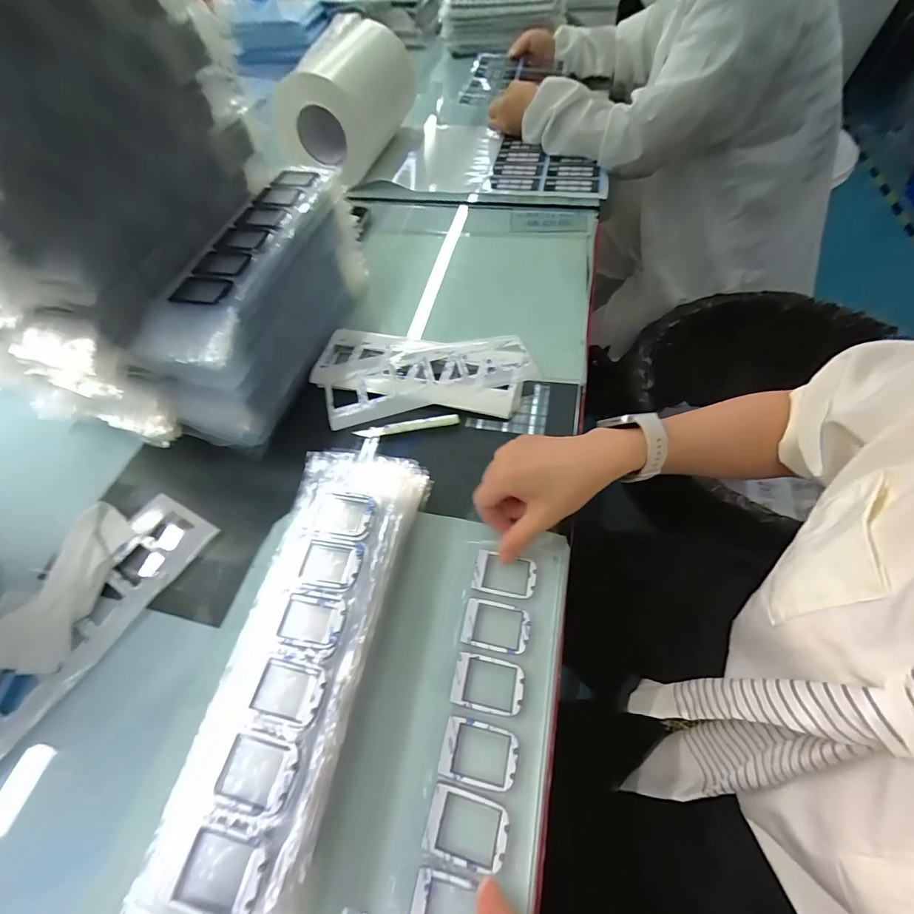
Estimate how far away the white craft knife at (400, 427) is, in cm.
44.7
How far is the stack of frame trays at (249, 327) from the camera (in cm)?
47.2
